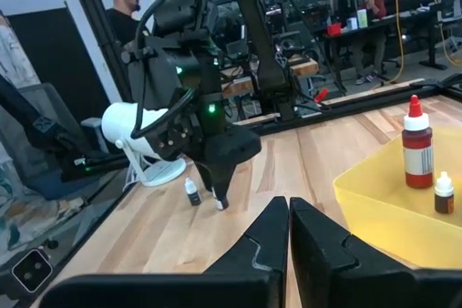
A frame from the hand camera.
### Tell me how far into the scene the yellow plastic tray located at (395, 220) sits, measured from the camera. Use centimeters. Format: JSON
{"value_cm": 27.2}

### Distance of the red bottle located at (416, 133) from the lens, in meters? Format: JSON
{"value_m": 0.357}

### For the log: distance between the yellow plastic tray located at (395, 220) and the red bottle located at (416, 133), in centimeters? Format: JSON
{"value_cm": 13.8}

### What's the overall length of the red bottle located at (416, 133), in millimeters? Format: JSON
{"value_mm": 120}

